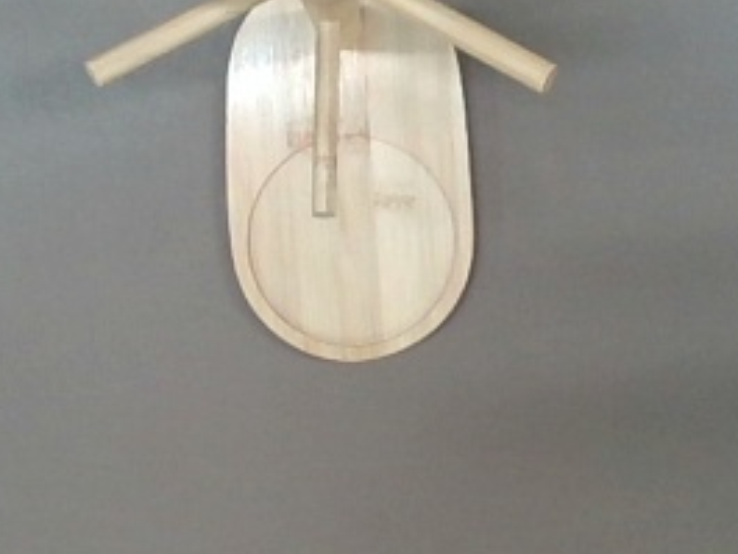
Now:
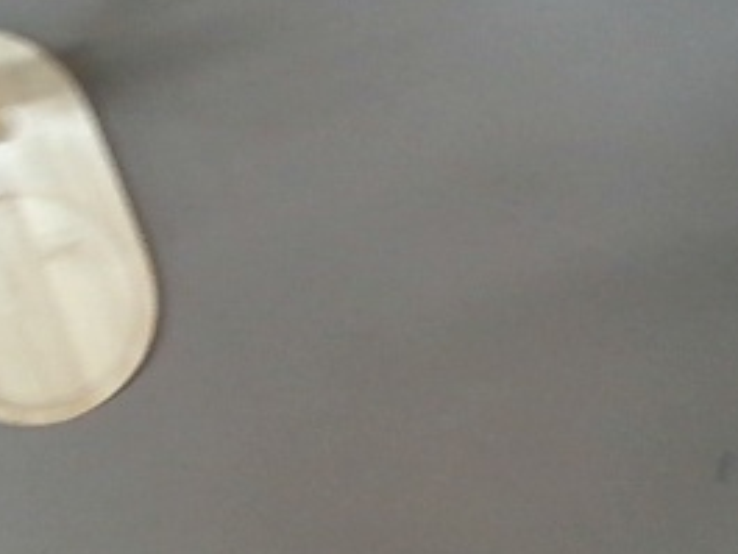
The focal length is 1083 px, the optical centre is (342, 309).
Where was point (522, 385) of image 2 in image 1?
out of view
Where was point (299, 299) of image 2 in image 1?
[600, 307]
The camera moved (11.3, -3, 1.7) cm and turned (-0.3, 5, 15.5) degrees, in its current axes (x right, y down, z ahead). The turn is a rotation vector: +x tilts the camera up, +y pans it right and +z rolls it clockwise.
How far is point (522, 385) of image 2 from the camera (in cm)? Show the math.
Same point in image 1: out of view, so can't triangulate
Estimated depth ~ 64.2 cm
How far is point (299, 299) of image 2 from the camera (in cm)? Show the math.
Same point in image 1: (600, 307)
Lens distortion: small
Without the rotation = (600, 307) rotated by (0.3, -5, -15.5) degrees = (493, 246)
Parallax in x = 493 - 299 = 194 px
Pixels from centre = 493 - 342 = 151 px
Depth = (focal length * move right - pixels from centre * move ahead) / parallax = (1083 * 11.3 - 151 * 1.7) / 194 = (12237.9 - 256.7) / 194 = 11981.2 / 194 = 61.8 cm
